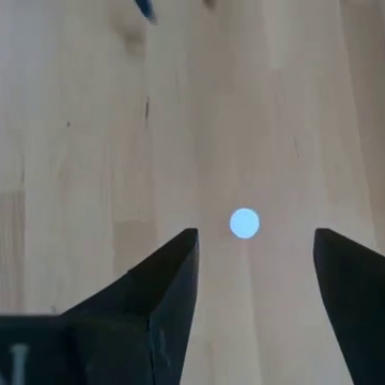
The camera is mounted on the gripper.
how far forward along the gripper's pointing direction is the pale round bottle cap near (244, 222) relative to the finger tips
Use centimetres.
24.5 centimetres.

